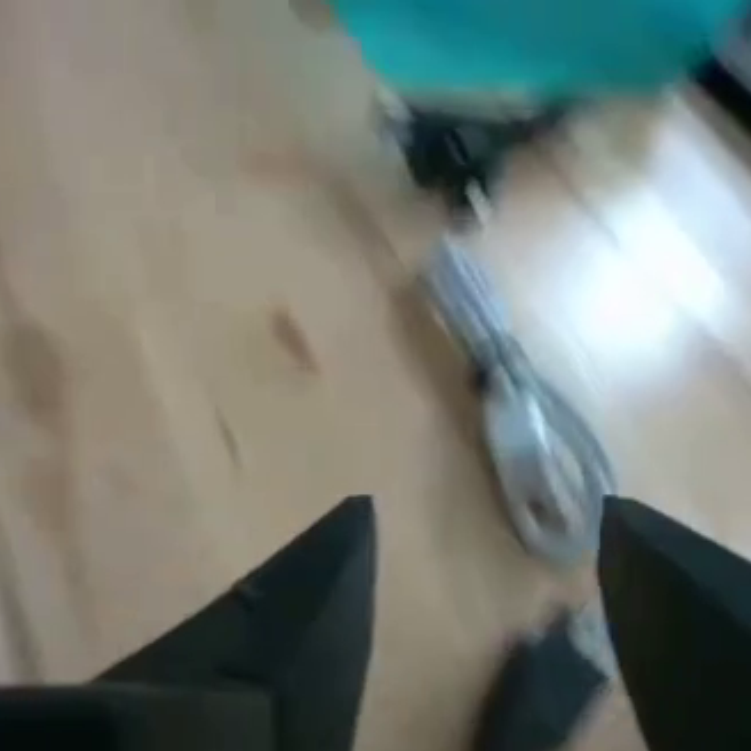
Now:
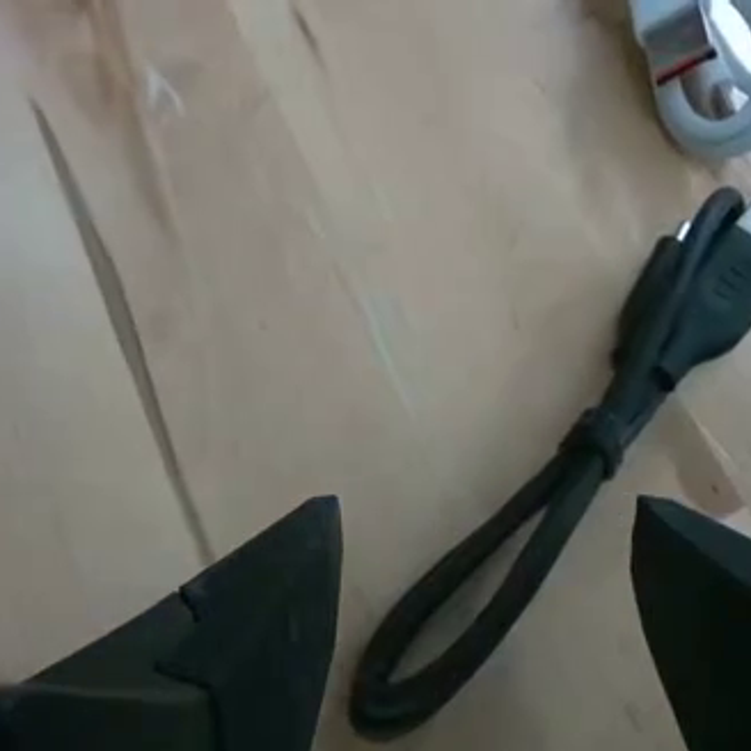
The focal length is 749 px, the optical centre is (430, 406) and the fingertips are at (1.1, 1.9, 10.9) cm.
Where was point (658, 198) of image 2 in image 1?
[512, 598]
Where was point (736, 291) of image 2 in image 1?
[561, 693]
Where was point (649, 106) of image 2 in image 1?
[504, 516]
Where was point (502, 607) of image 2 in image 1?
out of view
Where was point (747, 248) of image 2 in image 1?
[572, 655]
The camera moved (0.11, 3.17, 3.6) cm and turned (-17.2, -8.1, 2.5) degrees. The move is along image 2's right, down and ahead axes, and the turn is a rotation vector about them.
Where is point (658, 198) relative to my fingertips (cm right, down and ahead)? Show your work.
Match in image 1: (512, 598)
Lens distortion: small
With the camera's turn undone = (512, 598) rotated by (17.2, 8.1, -2.5) degrees = (622, 365)
Shift in y = 365 - 198 = 167 px
Pixels from centre = 365 - 406 = -41 px
Depth = (focal length * move down - pixels from centre * move ahead) / shift = (749 * 3.17 - (-41) * 3.6) / 167 = (2374.33 - (-147.6)) / 167 = 2521.93 / 167 = 15.1 cm
Right of the camera = (x - centre x) * depth / focal length = (658 - 430) * 15.1 / 749 = 4.6 cm
Down from the camera = (y - centre y) * depth / focal length = (198 - 406) * 15.1 / 749 = -4.2 cm
From the fingertips = (right, down, depth) - fingertips = (4.6, -4.2, 15.1) - (1.1, 1.9, 10.9) = (3.5, -6.1, 4.2) cm
Between the fingers? no
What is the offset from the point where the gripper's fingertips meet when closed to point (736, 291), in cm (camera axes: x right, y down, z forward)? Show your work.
Match in image 1: (561, 693)
Lens distortion: small
With the camera's turn undone = (561, 693) rotated by (17.2, 8.1, -2.5) degrees = (669, 453)
Shift in y = 453 - 291 = 162 px
Pixels from centre = 453 - 406 = 47 px
Depth = (focal length * move down - pixels from centre * move ahead) / shift = (749 * 3.17 - 47 * 3.6) / 162 = (2374.33 - 169.2) / 162 = 2205.13 / 162 = 13.6 cm
Right of the camera = (x - centre x) * depth / focal length = (736 - 430) * 13.6 / 749 = 5.6 cm
Down from the camera = (y - centre y) * depth / focal length = (291 - 406) * 13.6 / 749 = -2.1 cm
From the fingertips = (right, down, depth) - fingertips = (5.6, -2.1, 13.6) - (1.1, 1.9, 10.9) = (4.5, -4.0, 2.7) cm
Between the fingers? no
